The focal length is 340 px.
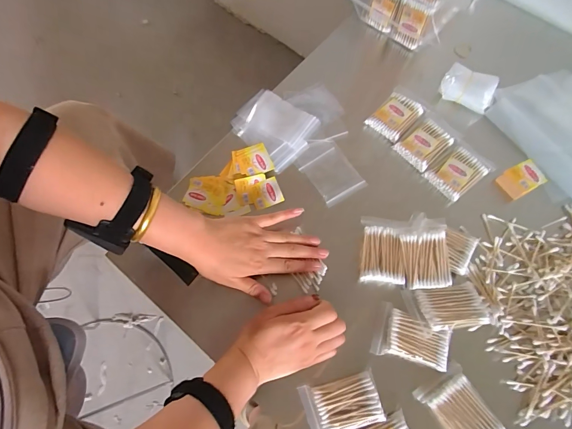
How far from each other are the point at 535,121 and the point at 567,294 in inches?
10.08

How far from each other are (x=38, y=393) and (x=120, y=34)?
1265mm

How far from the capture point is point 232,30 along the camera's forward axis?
45.43 inches

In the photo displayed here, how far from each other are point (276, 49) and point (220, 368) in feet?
3.39

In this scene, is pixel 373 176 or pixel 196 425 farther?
pixel 373 176

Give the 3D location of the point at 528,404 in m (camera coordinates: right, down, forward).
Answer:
(0.288, 0.226, 0.402)

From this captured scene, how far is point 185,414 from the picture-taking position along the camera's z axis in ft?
1.01

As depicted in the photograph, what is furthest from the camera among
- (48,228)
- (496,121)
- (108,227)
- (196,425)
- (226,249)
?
(496,121)

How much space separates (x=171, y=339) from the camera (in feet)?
2.82

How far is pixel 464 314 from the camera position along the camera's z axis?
413mm

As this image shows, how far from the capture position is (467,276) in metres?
0.45

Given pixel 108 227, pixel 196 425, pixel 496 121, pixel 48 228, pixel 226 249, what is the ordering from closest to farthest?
pixel 196 425, pixel 108 227, pixel 226 249, pixel 48 228, pixel 496 121

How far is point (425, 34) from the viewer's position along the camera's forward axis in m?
0.56

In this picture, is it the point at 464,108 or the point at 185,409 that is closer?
the point at 185,409

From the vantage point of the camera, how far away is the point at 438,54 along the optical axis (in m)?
0.57

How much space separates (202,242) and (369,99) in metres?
0.42

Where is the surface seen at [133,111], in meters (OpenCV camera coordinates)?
(-0.496, -0.334, 1.101)

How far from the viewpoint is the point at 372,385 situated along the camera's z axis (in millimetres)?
404

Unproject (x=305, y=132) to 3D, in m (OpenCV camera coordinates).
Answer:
(0.031, -0.128, 0.527)

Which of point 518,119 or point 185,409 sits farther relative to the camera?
point 518,119

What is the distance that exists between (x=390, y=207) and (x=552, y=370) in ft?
0.89

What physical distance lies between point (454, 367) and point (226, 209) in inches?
14.30

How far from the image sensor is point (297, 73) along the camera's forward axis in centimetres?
58.2
